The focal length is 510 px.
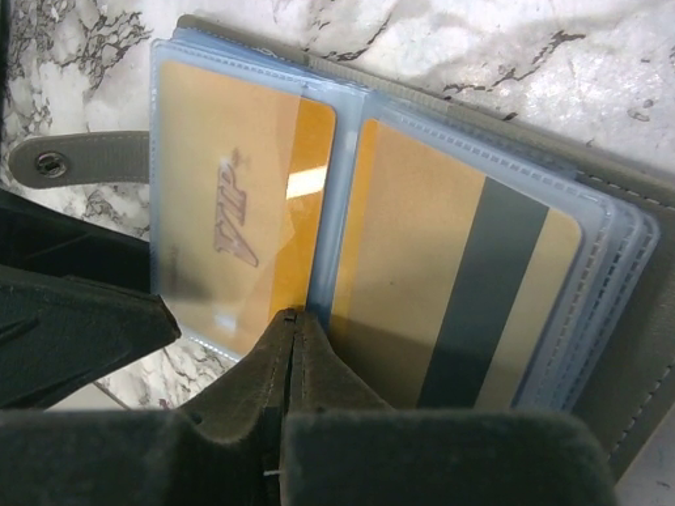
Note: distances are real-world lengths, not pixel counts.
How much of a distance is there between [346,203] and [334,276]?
0.066 feet

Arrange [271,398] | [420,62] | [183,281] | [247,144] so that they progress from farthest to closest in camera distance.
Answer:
[183,281], [247,144], [420,62], [271,398]

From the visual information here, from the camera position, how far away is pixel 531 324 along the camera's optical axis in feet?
0.31

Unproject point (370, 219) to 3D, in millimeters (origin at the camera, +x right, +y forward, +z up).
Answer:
(7, 115, 8)

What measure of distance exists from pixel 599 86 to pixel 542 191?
0.02m

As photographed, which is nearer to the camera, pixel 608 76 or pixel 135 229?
pixel 608 76

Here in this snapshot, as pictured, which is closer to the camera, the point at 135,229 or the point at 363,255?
the point at 363,255

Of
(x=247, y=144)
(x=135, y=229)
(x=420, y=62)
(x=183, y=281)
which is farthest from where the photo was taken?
(x=135, y=229)

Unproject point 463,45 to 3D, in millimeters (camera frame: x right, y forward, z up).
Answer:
(25, 104, 42)

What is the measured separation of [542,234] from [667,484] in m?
0.05

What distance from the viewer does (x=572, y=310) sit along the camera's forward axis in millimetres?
90

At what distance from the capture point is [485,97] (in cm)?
10.3

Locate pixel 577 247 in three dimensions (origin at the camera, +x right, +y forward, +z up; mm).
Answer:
(40, 86, 1)

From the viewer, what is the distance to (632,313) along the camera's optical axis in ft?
0.30

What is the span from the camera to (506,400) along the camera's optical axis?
0.10 m

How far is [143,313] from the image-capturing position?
13.8 centimetres

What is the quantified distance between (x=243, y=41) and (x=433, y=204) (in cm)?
8.4

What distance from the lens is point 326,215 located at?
0.417 feet

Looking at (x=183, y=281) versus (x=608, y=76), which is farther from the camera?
(x=183, y=281)

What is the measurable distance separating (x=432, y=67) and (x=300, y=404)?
7.4 cm

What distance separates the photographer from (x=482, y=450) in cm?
3.2

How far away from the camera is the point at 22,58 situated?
0.28 meters

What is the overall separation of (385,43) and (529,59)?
0.112 ft
